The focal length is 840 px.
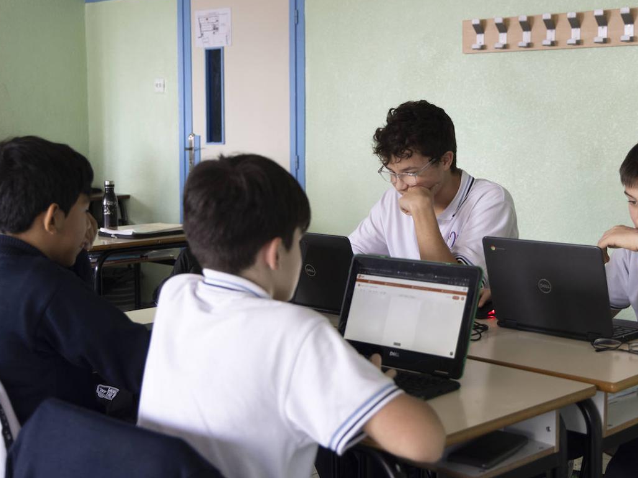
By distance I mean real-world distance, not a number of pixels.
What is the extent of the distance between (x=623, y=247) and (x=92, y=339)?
4.48ft

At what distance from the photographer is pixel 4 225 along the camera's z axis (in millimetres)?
1705

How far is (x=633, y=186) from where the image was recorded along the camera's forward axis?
221cm

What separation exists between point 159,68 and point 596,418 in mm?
4648

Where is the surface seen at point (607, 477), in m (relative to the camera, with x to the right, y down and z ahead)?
(0.72, 0.60, 2.09)

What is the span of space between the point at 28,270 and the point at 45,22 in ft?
16.0

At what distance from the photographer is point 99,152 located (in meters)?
6.29

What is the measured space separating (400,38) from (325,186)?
977mm

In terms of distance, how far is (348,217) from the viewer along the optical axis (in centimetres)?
491

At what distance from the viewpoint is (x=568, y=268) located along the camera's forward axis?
2009mm

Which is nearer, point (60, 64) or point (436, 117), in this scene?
point (436, 117)

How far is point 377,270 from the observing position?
6.14 feet

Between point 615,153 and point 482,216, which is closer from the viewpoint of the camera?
point 482,216

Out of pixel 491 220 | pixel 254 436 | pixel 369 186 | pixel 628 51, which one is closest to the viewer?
pixel 254 436

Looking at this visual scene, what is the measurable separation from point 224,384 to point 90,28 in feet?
18.0

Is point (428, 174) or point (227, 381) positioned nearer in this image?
point (227, 381)

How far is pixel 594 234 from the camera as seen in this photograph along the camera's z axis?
3946 mm

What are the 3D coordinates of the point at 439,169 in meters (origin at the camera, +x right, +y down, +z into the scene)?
(0.38, -0.22, 2.62)

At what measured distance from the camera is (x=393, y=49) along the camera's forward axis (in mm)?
4600

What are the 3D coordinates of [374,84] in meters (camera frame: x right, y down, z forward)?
(0.31, -0.87, 4.71)

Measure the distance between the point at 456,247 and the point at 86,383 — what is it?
128 centimetres

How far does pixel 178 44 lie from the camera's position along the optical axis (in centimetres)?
563

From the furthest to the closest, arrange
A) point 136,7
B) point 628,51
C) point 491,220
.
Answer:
point 136,7 → point 628,51 → point 491,220
